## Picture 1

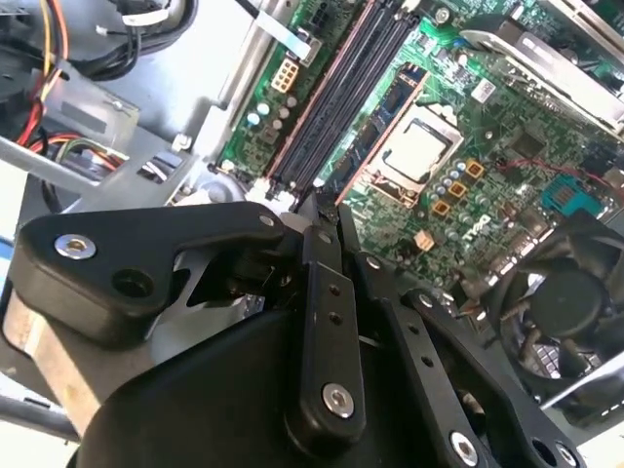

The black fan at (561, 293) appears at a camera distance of 22.9 cm.
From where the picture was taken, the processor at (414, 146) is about 27.2 cm away.
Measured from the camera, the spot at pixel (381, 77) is 25.0 cm away.
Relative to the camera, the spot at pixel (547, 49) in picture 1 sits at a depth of 18.1 cm.
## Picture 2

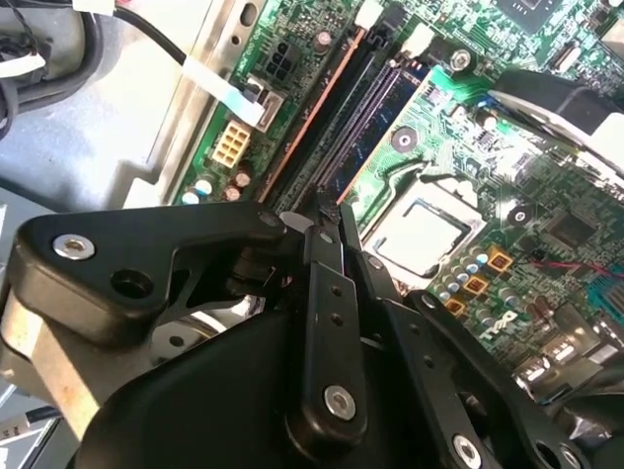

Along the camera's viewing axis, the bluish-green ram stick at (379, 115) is 16.9 cm out.
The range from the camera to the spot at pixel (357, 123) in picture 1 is 27.0 cm.
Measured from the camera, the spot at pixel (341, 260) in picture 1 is 12.8 cm away.
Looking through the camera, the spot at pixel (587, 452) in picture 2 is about 17.7 cm away.
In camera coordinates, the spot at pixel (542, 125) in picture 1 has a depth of 26.8 cm.
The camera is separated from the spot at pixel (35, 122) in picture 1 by 20.5 cm.
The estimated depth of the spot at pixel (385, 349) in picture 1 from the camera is 8.8 cm.
